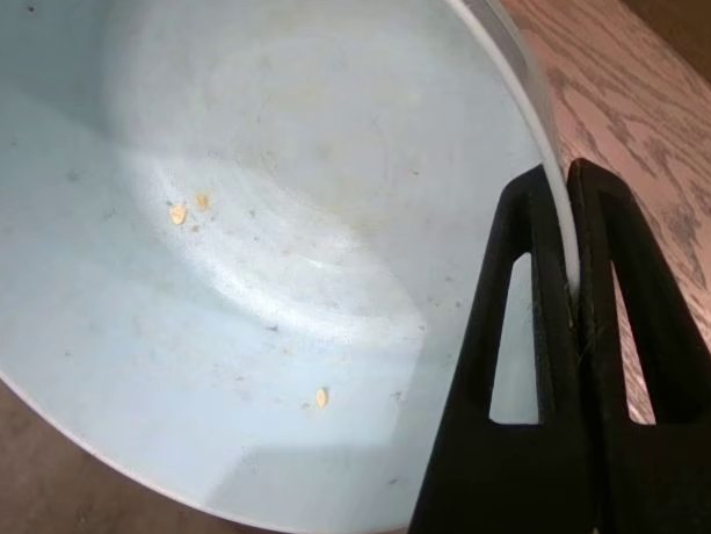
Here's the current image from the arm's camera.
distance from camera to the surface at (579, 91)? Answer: approx. 29.7 inches
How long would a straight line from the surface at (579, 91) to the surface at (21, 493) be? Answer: approx. 26.1 inches
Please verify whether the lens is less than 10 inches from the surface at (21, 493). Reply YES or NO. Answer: NO
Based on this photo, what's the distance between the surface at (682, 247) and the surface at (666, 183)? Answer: approx. 2.7 inches
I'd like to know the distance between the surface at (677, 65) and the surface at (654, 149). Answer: approx. 3.9 inches
